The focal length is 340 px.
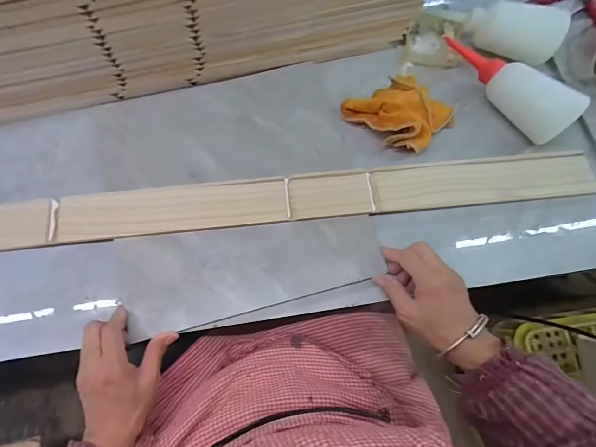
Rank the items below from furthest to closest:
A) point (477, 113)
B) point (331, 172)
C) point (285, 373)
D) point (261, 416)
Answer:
point (477, 113)
point (331, 172)
point (285, 373)
point (261, 416)

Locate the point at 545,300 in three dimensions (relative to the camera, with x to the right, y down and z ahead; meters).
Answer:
(0.710, 0.224, 1.051)

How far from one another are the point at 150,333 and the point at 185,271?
77 mm

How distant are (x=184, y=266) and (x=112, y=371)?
0.422 ft

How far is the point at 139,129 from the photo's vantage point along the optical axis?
0.43m

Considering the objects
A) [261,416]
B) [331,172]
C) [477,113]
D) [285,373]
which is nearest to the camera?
[261,416]

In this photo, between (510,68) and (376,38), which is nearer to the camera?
(510,68)

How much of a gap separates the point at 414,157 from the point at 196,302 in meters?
0.32

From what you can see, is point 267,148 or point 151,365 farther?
point 267,148

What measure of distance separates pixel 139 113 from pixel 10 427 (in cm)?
108.5

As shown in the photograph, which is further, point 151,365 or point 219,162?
point 219,162

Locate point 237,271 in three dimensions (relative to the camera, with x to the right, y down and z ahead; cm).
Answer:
(-7.1, 5.6, 38.6)

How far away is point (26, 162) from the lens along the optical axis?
420 millimetres

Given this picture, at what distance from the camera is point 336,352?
41.9 cm

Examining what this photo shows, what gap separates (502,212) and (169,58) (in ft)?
1.49

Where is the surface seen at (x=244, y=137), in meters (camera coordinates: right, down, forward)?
(-0.071, -0.110, 0.430)

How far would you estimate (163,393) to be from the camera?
38.2 centimetres

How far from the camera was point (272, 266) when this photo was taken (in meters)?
0.39

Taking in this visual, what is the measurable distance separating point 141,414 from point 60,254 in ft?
0.69

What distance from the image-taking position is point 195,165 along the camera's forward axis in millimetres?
408

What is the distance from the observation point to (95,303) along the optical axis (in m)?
0.37

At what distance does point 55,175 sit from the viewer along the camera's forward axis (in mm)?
422

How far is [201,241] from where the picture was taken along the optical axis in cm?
39.6
